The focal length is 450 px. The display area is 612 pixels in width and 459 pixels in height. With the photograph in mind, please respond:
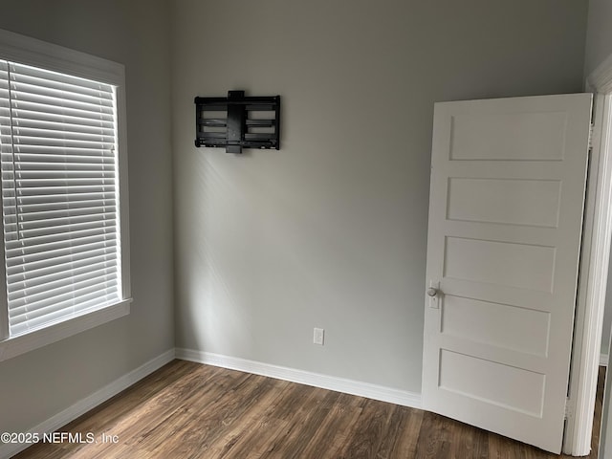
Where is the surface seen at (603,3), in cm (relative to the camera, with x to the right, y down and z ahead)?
(144, -110, 218)

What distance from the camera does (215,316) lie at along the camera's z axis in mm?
3629

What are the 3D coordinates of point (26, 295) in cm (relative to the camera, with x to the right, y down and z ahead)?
(-154, 36, 249)

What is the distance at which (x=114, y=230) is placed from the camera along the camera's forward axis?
10.1ft

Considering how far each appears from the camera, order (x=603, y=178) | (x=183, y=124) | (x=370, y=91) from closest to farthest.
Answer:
1. (x=603, y=178)
2. (x=370, y=91)
3. (x=183, y=124)

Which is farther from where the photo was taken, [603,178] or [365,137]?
[365,137]

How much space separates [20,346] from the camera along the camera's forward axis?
2.42m

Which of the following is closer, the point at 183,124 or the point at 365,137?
the point at 365,137

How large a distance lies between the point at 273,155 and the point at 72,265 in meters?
1.52

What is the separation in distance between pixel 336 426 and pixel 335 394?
1.38ft

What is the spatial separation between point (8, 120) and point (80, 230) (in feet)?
2.50

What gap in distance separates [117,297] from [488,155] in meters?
2.58

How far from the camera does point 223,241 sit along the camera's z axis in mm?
3523

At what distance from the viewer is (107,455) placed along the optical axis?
2475 mm

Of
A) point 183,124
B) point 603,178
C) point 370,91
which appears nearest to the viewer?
point 603,178

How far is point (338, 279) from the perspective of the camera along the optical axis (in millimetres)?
3197

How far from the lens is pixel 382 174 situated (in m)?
3.00

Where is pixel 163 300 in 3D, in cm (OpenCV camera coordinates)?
(-115, 57, 362)

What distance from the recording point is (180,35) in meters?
3.46

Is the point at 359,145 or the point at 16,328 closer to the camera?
the point at 16,328

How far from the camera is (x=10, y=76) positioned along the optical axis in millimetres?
2320

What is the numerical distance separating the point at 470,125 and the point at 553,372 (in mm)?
1454

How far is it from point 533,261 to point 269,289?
5.94 feet
